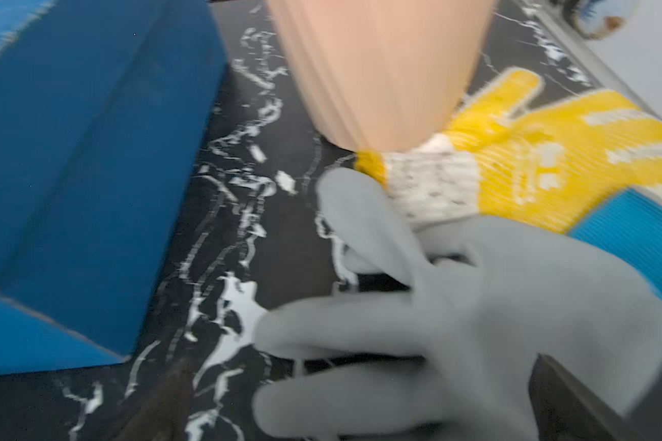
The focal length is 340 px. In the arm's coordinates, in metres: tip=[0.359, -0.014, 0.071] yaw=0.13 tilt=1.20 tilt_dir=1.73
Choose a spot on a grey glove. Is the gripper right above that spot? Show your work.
Grey glove: pixel (443, 334)
Spot straight below the gripper: (371, 401)
Gap right in the picture ~ 0.028 m
Gap up in the picture ~ 0.020 m
Picture right, in the arm's axes = (cos(yaw), sin(yaw)) = (cos(0.13), sin(0.13)) = (0.992, 0.130)
Picture up, in the arm's axes = (-sin(yaw), cos(yaw)) = (-0.130, 0.992)
Move = gap right * picture right + gap up * picture up = 0.028 * (0.992, 0.130) + 0.020 * (-0.130, 0.992) = (0.025, 0.023) m
Goal = tip + move = (0.359, -0.014) + (0.025, 0.023) = (0.384, 0.009) m
Length of the move = sqrt(0.025**2 + 0.023**2) = 0.034 m
Lined up (within 0.02 m)? 0.034 >= 0.02, so no
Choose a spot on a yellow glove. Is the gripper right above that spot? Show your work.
Yellow glove: pixel (576, 166)
Spot straight below the gripper: (371, 401)
Gap right in the picture ~ 0.119 m
Gap up in the picture ~ 0.113 m
Picture right, in the arm's axes = (cos(yaw), sin(yaw)) = (cos(0.13), sin(0.13)) = (0.992, 0.130)
Picture up, in the arm's axes = (-sin(yaw), cos(yaw)) = (-0.130, 0.992)
Move = gap right * picture right + gap up * picture up = 0.119 * (0.992, 0.130) + 0.113 * (-0.130, 0.992) = (0.103, 0.128) m
Goal = tip + move = (0.359, -0.014) + (0.103, 0.128) = (0.462, 0.114) m
Length of the move = sqrt(0.103**2 + 0.128**2) = 0.164 m
Lined up (within 0.02 m)? 0.164 >= 0.02, so no
